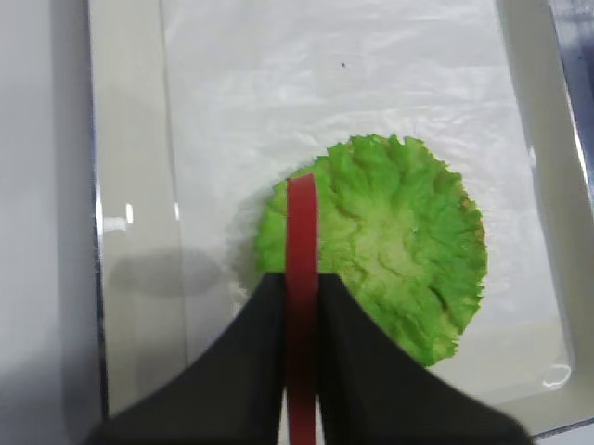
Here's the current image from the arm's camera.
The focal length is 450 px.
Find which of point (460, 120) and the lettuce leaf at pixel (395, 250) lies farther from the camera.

Point (460, 120).

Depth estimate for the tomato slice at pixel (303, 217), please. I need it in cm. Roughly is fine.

Approx. 10 centimeters.

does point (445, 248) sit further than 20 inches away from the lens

No.

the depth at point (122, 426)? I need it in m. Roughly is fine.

Approx. 0.06 meters.

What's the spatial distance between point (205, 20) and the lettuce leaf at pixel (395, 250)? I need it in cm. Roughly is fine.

Approx. 15 centimeters.

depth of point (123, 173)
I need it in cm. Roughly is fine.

Approx. 22 centimeters.

